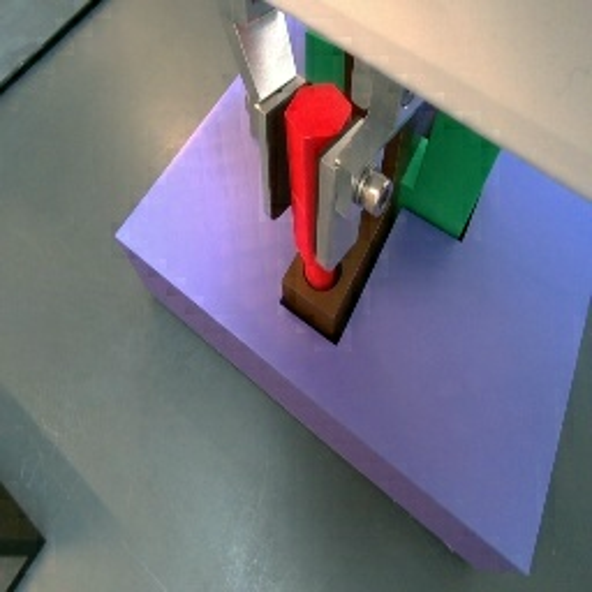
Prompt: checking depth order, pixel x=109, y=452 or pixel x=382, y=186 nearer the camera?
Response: pixel x=382, y=186

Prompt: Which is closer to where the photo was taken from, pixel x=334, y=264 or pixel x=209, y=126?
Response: pixel x=334, y=264

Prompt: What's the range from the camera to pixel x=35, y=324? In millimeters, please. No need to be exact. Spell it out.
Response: two hundred forty-eight millimetres

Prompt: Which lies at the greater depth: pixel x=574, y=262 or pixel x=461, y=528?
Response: pixel x=574, y=262

